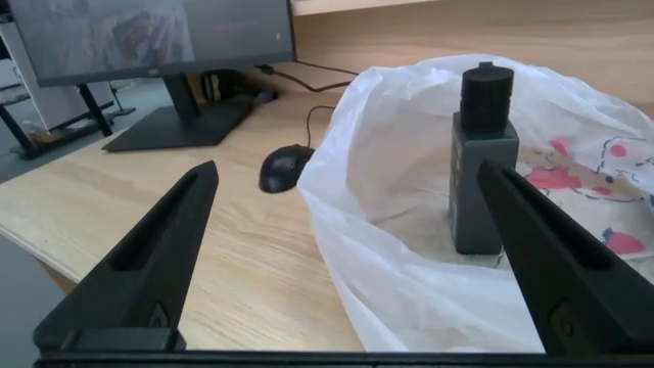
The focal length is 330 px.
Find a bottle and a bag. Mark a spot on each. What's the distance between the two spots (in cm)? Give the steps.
Bottle: pixel (484, 136), depth ~ 22.0 cm
Bag: pixel (432, 300), depth ~ 18.8 cm
Difference across the image ~ 10.7 cm
Depth difference = 22.0 - 18.8 = 3.2 cm
Distance = sqrt(difference across the image**2 + depth difference**2) = sqrt(10.7**2 + 3.2**2) = 11.2 cm
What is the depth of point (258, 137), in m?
0.53
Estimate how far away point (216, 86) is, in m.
0.70
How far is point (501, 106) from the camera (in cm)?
21.6
